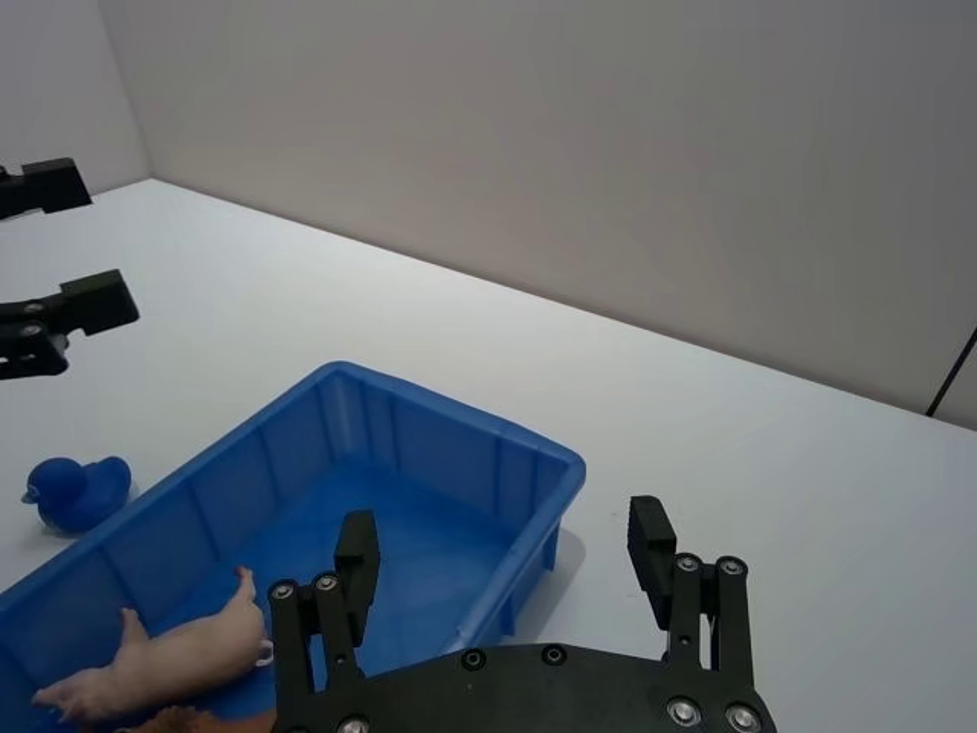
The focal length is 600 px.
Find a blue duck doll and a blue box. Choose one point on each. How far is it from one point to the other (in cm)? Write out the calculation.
Blue duck doll: at (77, 495), depth ≈ 34.7 cm
Blue box: at (469, 492), depth ≈ 36.6 cm
Gap in the image plane ≈ 22.8 cm
Depth gap = 36.6 − 34.7 = 1.9 cm
Straight-line distance = √(gap in the image plane² + depth gap²) = √(22.8² + 1.9²) = 22.9 cm
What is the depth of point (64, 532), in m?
0.356
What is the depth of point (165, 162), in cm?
84.1
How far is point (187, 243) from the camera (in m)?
0.688
